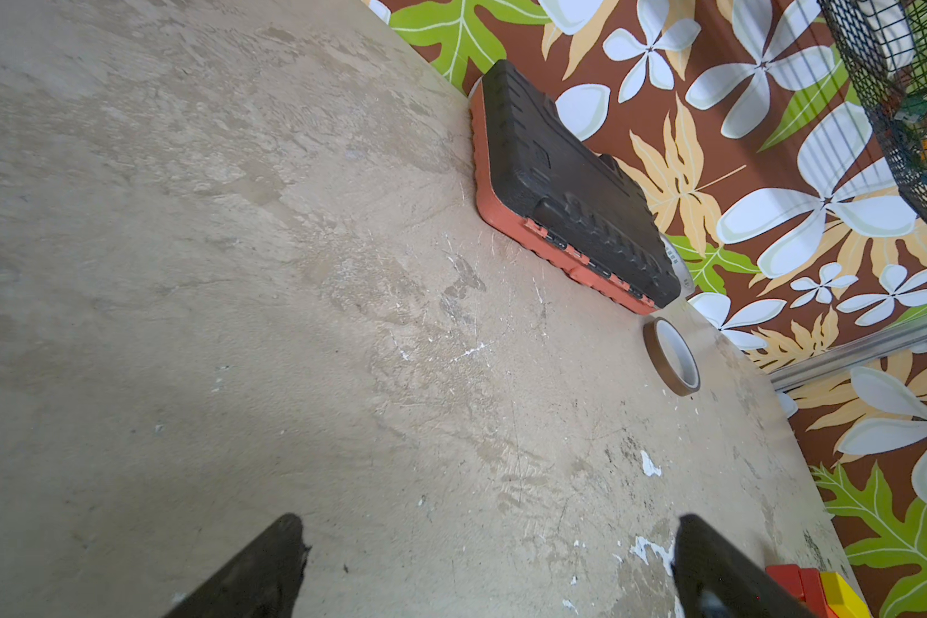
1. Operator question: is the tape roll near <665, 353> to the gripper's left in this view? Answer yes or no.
No.
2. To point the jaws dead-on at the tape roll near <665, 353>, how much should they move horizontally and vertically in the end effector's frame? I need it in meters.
0.205 meters right, then 0.131 meters down.
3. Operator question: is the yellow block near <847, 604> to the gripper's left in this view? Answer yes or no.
No.
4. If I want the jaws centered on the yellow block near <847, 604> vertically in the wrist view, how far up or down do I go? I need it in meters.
0.274 meters down.
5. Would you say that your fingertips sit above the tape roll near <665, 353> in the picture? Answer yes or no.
No.
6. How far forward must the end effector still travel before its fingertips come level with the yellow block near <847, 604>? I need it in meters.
Around 0.131 meters.
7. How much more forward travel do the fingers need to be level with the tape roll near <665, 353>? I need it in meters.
Around 0.306 meters.
